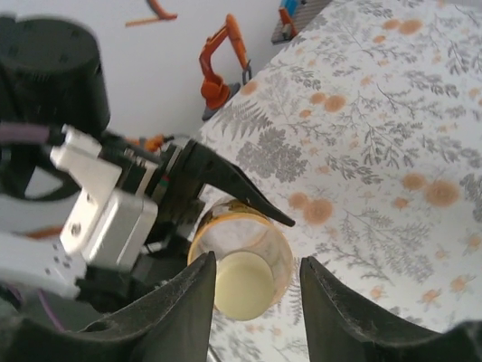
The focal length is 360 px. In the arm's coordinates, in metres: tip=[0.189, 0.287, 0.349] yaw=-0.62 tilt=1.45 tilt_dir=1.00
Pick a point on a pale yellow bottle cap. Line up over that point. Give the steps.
Pale yellow bottle cap: pixel (244, 281)
Spot straight below the gripper: (277, 279)
Error right in the picture ≈ -0.014 m
Error up in the picture ≈ 0.000 m
Picture right, in the arm's axes = (cos(yaw), sin(yaw)) = (cos(-0.62), sin(-0.62)) = (0.814, -0.581)
Picture up, in the arm's axes = (-sin(yaw), cos(yaw)) = (0.581, 0.814)
Move = error right × picture right + error up × picture up = -0.014 × (0.814, -0.581) + 0.000 × (0.581, 0.814) = (-0.011, 0.008) m
New position = tip + move = (0.189, 0.287) + (-0.011, 0.008) = (0.178, 0.295) m
Distance to move = √((-0.011)² + 0.008²) = 0.014 m
Lined up before moving (within 0.02 m)? 0.014 < 0.02, so yes
